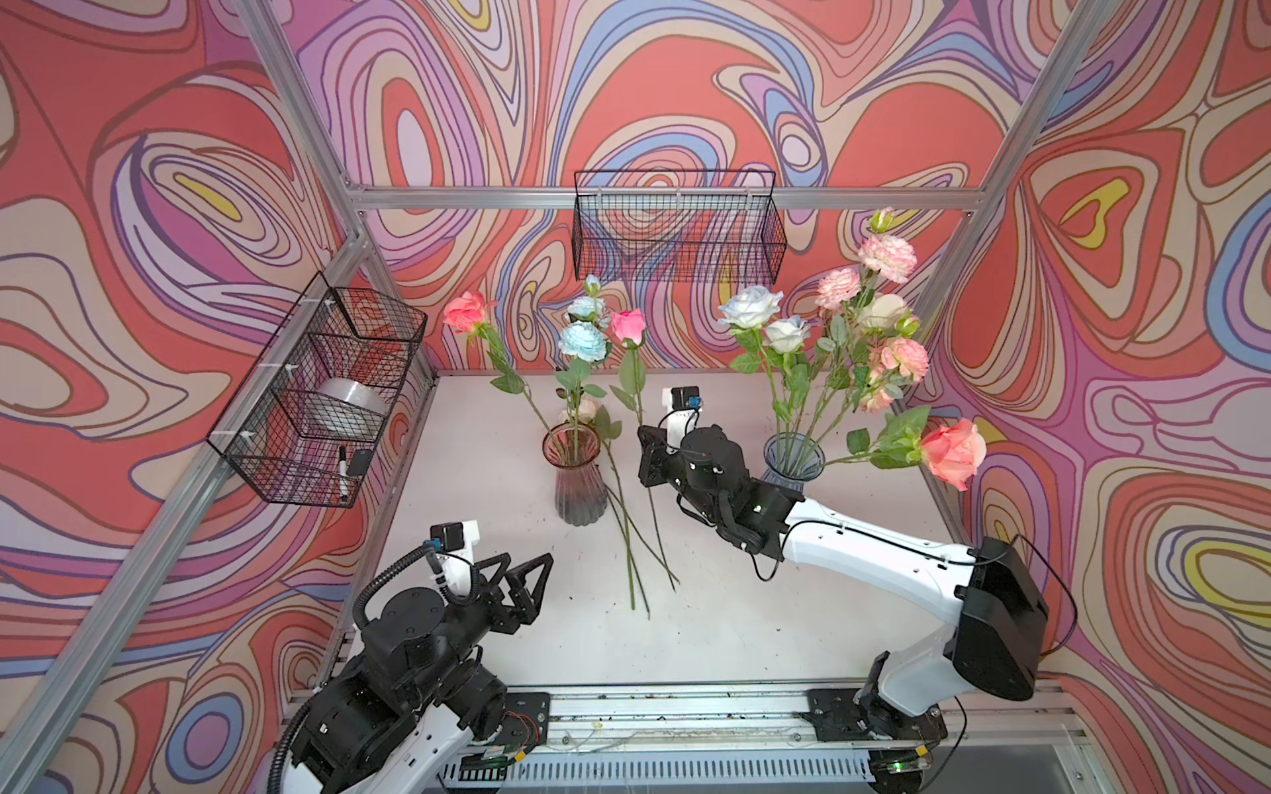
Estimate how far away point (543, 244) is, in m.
1.016
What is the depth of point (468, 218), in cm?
97.1
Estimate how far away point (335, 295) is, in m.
0.837
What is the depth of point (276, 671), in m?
0.743
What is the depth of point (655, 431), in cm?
71.1
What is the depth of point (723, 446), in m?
0.569
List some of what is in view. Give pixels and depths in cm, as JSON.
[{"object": "blue white rose stem", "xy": [784, 338], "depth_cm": 74.4}, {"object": "pink carnation stem", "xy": [848, 290], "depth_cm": 69.9}, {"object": "red pink rose stem", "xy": [465, 312], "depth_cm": 73.5}]
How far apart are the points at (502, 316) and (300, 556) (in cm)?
62.9
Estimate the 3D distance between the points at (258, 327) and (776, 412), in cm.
79.7
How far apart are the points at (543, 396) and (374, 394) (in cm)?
25.7
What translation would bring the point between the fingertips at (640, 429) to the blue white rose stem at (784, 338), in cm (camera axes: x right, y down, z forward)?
22.0, -14.1, -2.3
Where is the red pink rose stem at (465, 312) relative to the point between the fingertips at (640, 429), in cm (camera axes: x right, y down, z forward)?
-26.5, -17.8, -3.2
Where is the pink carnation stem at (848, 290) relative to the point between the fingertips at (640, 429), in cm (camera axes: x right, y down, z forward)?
30.0, -20.2, -6.8
